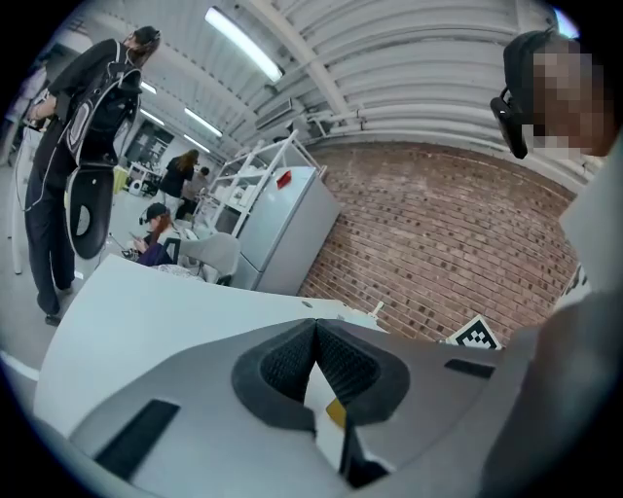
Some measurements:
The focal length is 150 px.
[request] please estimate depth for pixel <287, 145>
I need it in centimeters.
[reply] 128.0 cm
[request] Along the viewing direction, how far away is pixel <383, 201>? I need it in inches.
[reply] 49.6 in
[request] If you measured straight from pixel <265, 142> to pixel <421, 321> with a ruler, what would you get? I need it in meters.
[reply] 2.898 m
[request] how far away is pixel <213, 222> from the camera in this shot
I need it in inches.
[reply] 71.2 in
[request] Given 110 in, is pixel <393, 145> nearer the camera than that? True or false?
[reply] true
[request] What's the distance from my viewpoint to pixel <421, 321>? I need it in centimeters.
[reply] 82.9 cm
